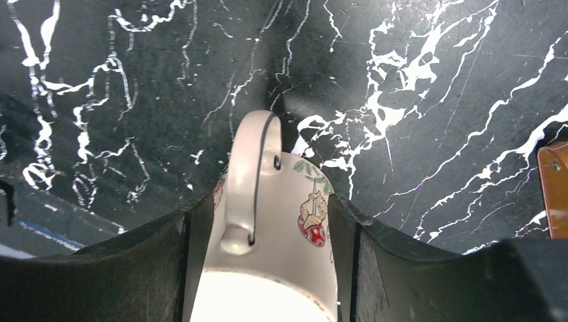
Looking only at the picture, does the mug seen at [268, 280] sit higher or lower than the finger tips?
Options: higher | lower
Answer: lower
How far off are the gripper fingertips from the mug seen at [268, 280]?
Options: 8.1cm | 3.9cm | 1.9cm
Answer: 3.9cm
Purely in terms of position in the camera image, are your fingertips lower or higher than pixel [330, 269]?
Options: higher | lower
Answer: higher
